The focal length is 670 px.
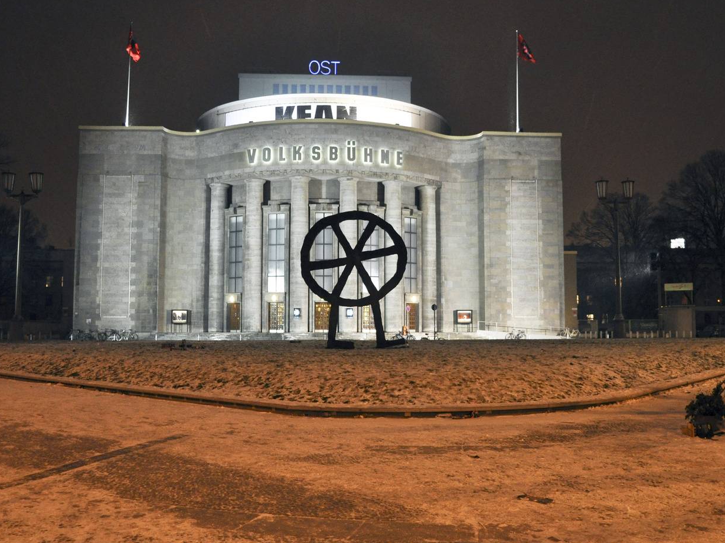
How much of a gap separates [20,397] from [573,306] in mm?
57940

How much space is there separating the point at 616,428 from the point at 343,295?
40338 millimetres

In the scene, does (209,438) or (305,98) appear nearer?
(209,438)

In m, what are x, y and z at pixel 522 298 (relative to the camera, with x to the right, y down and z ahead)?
(13.18, 2.17, 55.08)

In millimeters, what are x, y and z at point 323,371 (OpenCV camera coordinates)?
(-979, 2510, 16994)

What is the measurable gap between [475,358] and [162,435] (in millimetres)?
10643

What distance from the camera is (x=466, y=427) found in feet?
40.1

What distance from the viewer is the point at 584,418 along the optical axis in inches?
517

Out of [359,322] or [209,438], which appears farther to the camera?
[359,322]

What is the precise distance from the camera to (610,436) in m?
11.1

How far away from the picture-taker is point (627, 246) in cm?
6867

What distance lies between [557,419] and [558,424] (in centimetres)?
69

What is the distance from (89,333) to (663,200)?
49985 millimetres

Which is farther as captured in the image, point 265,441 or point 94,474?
point 265,441

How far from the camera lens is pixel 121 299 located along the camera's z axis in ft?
180

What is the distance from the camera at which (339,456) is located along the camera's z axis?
9.80 meters

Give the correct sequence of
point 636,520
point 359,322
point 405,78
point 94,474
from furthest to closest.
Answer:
point 405,78 > point 359,322 > point 94,474 > point 636,520

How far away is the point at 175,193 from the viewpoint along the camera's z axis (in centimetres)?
5727

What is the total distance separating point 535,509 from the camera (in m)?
7.02

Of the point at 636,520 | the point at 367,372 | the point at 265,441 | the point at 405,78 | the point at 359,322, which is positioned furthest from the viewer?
the point at 405,78

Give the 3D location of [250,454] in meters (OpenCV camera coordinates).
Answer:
(-1.62, 2.65, 9.90)

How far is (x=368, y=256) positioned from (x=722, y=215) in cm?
4199

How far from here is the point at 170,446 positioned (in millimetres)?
10430
